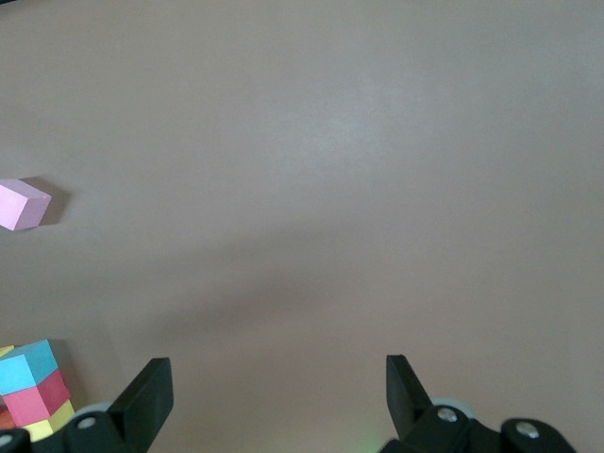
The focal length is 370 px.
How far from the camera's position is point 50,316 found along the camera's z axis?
65.2cm

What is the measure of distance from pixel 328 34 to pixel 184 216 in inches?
15.36

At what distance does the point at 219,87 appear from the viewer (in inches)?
23.86

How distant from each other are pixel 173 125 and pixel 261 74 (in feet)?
0.563

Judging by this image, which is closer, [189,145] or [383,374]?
[189,145]

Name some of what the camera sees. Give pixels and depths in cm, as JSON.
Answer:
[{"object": "blocks", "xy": [34, 392], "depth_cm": 61.2}]

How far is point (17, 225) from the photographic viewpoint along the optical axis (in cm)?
57.1

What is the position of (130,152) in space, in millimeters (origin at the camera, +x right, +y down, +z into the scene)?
(-295, -129, 617)

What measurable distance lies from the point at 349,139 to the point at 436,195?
181 millimetres

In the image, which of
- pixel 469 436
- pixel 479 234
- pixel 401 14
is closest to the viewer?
pixel 469 436

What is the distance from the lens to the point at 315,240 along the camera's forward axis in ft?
2.112

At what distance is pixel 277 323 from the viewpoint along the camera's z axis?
2.172ft

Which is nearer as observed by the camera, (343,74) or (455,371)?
(343,74)

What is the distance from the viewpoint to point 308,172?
62.8 cm

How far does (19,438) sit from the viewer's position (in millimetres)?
93

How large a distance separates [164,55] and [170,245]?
1.047ft

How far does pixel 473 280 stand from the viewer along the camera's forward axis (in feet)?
2.163

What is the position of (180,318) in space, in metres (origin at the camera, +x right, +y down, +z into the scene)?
(-0.223, 0.163, 0.657)
